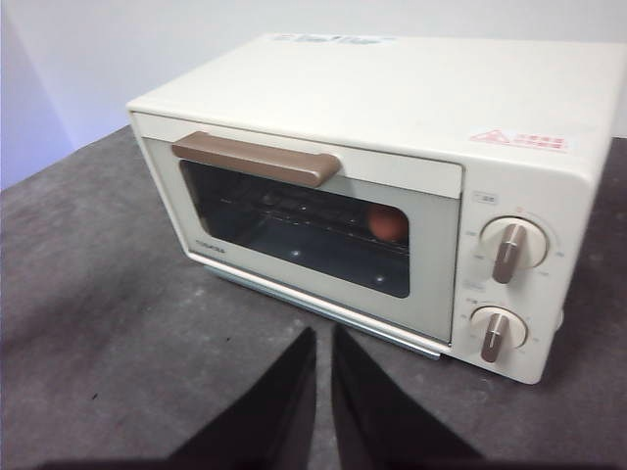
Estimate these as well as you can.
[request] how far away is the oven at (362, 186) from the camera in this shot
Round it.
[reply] 30 centimetres
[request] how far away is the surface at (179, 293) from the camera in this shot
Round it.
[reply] 48 centimetres
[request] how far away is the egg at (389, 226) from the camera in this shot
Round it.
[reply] 32 centimetres
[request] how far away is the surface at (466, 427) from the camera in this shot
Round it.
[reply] 33 centimetres
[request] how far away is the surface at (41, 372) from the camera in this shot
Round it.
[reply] 42 centimetres
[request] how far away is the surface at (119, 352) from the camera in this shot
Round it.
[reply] 43 centimetres
